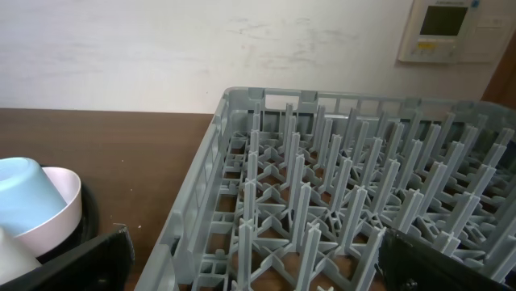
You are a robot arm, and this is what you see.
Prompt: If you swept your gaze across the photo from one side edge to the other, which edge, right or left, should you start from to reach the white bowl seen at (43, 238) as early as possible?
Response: Left.

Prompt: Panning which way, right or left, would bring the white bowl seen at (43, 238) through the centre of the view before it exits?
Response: Left.

